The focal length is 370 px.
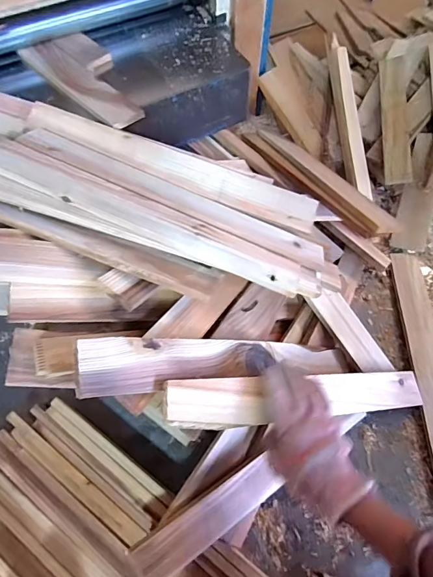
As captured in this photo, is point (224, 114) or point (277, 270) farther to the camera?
point (224, 114)

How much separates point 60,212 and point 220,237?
227mm

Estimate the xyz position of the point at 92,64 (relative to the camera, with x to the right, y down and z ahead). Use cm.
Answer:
(-23.6, -42.8, 71.2)

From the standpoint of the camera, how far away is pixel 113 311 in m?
0.535

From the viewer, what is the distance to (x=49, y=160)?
534 millimetres

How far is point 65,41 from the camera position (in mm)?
737

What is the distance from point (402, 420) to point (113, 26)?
38.02 inches

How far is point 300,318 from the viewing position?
702mm

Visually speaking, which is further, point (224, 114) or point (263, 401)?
point (224, 114)

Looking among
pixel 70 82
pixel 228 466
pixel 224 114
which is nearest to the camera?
pixel 228 466

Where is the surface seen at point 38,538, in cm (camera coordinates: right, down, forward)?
(-25.7, 36.2, 53.9)

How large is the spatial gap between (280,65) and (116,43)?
0.438 metres

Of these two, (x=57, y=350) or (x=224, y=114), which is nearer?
(x=57, y=350)

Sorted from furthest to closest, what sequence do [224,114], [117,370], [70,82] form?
1. [224,114]
2. [70,82]
3. [117,370]

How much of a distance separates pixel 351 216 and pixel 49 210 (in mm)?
501

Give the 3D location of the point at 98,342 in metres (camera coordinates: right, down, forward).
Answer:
(-0.131, 0.060, 0.415)

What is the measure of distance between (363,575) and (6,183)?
76.3 cm

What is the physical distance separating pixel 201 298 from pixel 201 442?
0.294 m

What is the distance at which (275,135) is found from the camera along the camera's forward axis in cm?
95.3

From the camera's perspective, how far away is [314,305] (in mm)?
673

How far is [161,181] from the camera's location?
1.968 ft

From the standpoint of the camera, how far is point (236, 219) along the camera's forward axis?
0.590 metres

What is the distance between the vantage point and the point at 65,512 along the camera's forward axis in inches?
21.84
